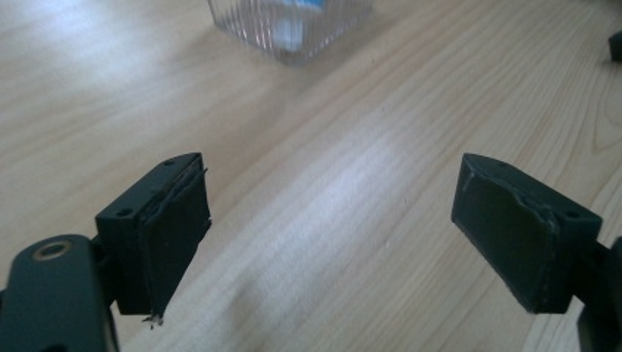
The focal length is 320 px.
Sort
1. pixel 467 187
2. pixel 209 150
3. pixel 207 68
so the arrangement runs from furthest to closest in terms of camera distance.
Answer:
pixel 207 68 → pixel 209 150 → pixel 467 187

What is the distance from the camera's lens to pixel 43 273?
0.06m

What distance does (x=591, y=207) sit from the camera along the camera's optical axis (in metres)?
0.16

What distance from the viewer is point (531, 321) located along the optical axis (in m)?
0.13

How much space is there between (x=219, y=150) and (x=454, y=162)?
0.13 meters

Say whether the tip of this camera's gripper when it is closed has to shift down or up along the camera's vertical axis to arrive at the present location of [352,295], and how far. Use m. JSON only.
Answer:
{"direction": "down", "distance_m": 0.049}

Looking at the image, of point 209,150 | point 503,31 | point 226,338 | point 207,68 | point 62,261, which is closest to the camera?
point 62,261

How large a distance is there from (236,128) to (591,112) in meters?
0.22

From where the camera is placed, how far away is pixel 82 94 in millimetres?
192

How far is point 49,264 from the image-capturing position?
0.06 m

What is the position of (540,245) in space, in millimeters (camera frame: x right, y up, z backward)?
(50, -15, -69)

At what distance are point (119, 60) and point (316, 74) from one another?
13.1cm

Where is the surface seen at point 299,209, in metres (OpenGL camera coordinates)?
(-0.005, -0.016, -0.156)

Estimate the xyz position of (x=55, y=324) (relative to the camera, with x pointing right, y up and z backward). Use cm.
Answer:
(-4.0, -2.3, -4.9)

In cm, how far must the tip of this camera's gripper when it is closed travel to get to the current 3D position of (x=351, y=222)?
4.7

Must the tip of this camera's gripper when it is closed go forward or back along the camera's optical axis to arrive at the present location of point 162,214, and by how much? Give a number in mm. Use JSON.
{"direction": "back", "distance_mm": 36}

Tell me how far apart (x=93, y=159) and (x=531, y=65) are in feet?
0.93

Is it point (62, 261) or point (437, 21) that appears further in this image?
point (437, 21)

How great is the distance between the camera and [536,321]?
0.13m

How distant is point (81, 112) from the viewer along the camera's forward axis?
7.27 inches

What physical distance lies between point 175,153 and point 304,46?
10.8cm

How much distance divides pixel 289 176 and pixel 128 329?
9.5 centimetres

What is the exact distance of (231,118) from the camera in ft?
0.61

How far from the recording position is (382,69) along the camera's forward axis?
8.37 inches

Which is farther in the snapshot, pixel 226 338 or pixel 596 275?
pixel 226 338

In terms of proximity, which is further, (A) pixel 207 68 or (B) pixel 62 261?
(A) pixel 207 68

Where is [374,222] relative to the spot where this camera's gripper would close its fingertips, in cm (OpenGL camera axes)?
(2.1, -2.0, -4.2)
